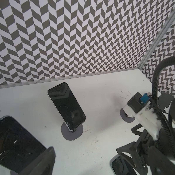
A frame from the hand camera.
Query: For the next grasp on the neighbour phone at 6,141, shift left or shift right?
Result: Left, I think.
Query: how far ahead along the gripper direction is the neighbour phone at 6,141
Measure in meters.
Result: Around 0.088m forward.
